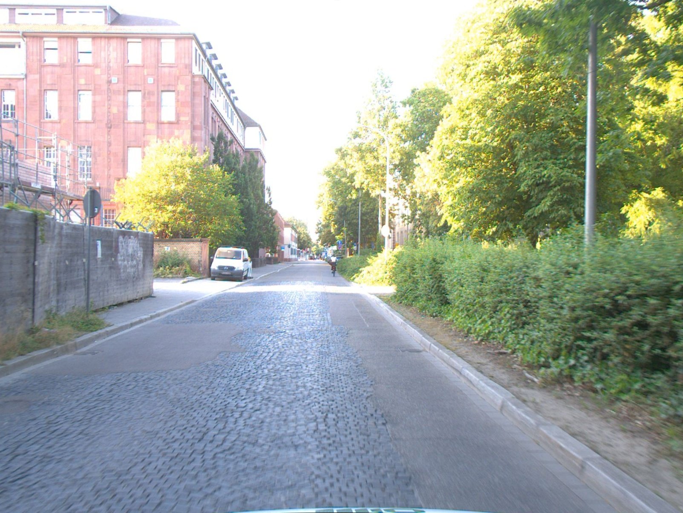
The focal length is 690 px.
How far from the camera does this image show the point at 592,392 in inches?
295

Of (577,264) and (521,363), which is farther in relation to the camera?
(521,363)

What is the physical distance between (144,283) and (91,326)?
8.34m

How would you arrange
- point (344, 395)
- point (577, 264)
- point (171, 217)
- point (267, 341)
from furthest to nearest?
point (171, 217) → point (267, 341) → point (577, 264) → point (344, 395)

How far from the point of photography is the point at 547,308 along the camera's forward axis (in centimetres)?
921

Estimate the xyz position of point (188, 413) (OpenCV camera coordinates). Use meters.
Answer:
(-1.57, 1.53, 7.04)

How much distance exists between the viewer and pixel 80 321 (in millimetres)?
14869

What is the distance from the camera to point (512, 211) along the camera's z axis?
26.1 m

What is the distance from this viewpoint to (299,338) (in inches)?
549

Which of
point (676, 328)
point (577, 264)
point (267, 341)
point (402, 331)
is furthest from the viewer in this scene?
point (402, 331)

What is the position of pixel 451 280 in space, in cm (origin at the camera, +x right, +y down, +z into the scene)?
(266, 55, 1666)

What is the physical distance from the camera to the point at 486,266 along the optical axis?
13.2 meters

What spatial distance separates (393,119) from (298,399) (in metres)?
48.0

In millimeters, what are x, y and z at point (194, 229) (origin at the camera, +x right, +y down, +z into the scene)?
(-9397, -1637, 43966)

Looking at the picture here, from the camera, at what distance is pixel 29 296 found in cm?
1148

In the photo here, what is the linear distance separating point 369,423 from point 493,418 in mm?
1310

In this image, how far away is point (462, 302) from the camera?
1481 centimetres

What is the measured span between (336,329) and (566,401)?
8.57m

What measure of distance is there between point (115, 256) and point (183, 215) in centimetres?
2310

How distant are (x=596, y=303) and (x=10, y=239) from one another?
8686 millimetres

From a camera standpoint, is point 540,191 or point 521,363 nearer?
point 521,363

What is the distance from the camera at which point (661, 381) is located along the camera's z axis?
6906 millimetres
